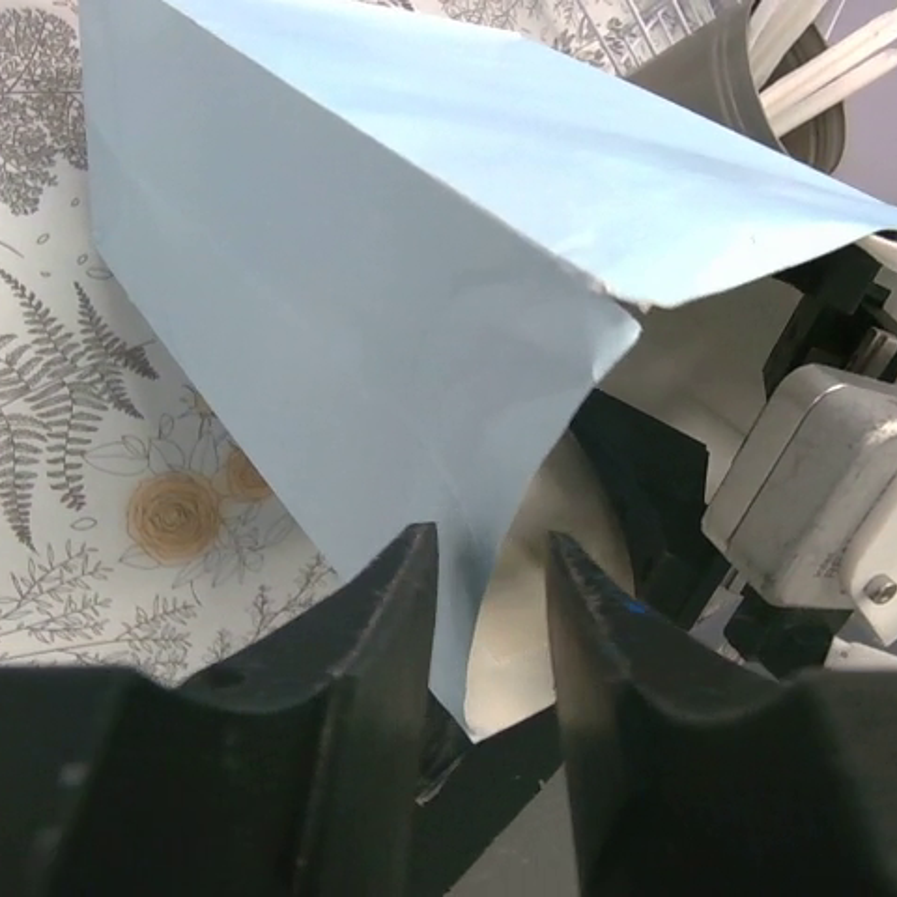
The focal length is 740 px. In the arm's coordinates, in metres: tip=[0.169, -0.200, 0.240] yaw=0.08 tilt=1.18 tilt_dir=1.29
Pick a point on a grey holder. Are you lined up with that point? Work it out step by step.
Grey holder: pixel (703, 73)
Spot straight below the gripper: (484, 544)
Error right in the image ≈ 0.208 m
Error up in the image ≈ 0.256 m
Image right, in the arm's axes = (cos(yaw), sin(yaw)) = (cos(0.08), sin(0.08)) = (0.997, 0.080)
Image up, in the arm's axes = (-sin(yaw), cos(yaw)) = (-0.080, 0.997)
Move = error right × image right + error up × image up = 0.208 × (0.997, 0.080) + 0.256 × (-0.080, 0.997) = (0.187, 0.272) m
New position = tip + move = (0.169, -0.200) + (0.187, 0.272) = (0.356, 0.072) m
Length of the move = √(0.187² + 0.272²) = 0.330 m
Lined up (within 0.02 m)? 0.330 ≥ 0.02, so no
